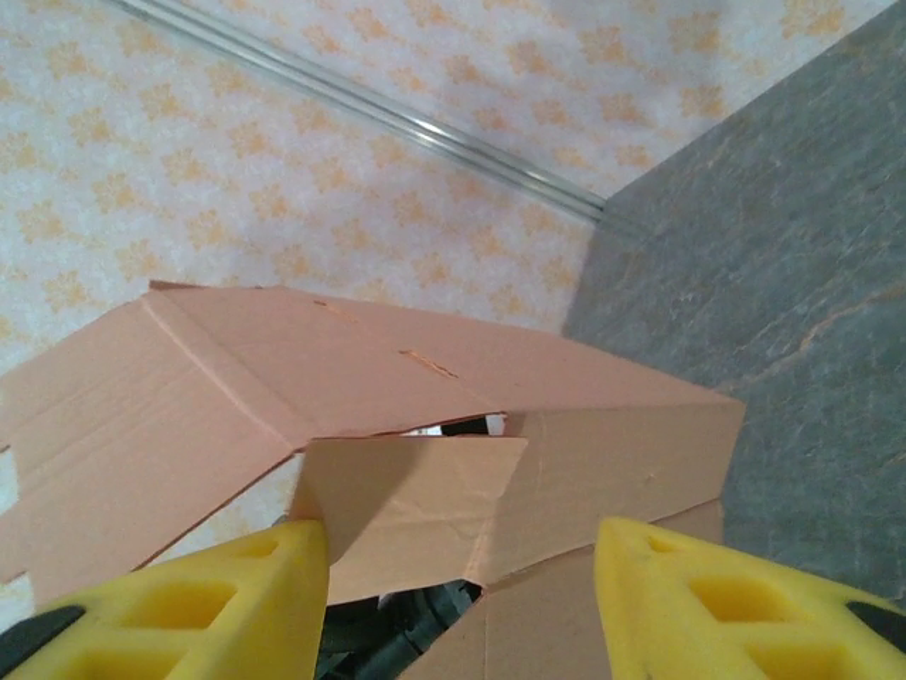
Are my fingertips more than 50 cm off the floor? nope
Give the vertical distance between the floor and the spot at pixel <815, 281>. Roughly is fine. 0 cm
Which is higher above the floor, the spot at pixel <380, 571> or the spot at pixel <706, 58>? the spot at pixel <380, 571>
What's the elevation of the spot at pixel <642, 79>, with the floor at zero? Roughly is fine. 10 cm
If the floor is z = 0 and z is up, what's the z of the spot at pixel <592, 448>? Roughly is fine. 22 cm
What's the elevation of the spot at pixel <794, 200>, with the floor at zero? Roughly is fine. 0 cm
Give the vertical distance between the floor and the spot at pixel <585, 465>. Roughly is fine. 22 cm
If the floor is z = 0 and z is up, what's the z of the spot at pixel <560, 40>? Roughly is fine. 20 cm
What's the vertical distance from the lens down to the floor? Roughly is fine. 29 cm
